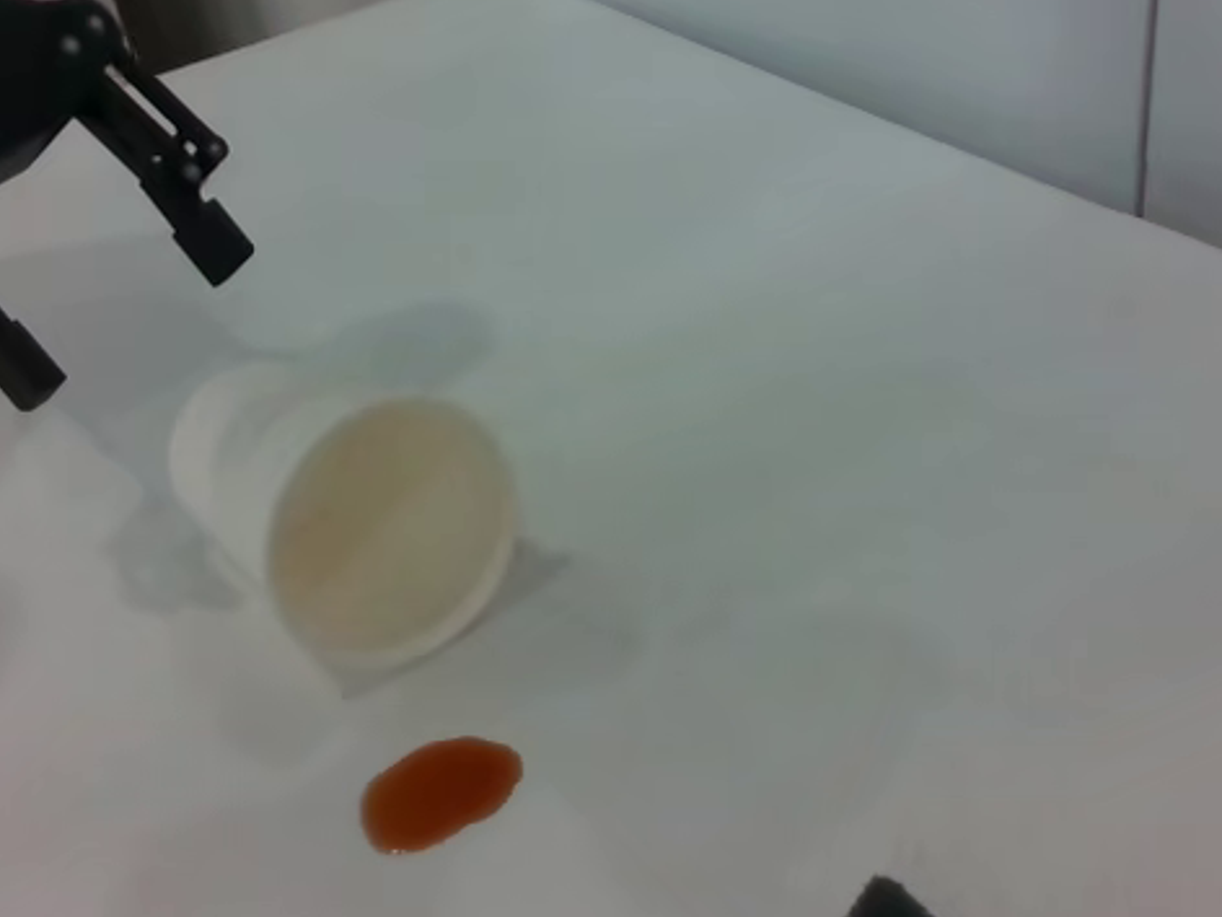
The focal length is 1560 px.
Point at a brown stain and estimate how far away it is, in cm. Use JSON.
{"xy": [449, 786], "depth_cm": 37.4}
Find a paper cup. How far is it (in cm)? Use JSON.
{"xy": [358, 503], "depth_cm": 40.2}
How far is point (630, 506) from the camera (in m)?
0.456
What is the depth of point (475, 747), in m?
0.384
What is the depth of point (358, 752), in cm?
38.8
